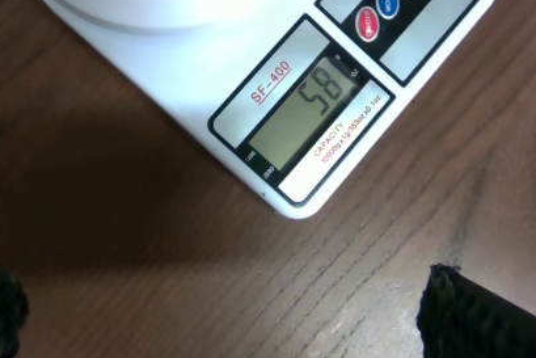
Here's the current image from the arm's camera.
(1) how far do I still have to push forward to be even with the display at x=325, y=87
a: 0.5in
b: 0.9in
c: 2.0in
d: 4.1in
Solution: d
(2) Please give the three-axis offset from the jaws to the white digital scale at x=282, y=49.
a: right 1.0in / up 1.1in / forward 4.4in
b: left 1.0in / down 1.1in / forward 4.4in
c: left 1.0in / up 1.1in / forward 4.4in
d: right 1.0in / down 1.1in / forward 4.4in
Solution: a
(3) How far sideways must you move the gripper to be aligned with the display?
a: right 1.7in
b: left 1.7in
Solution: a
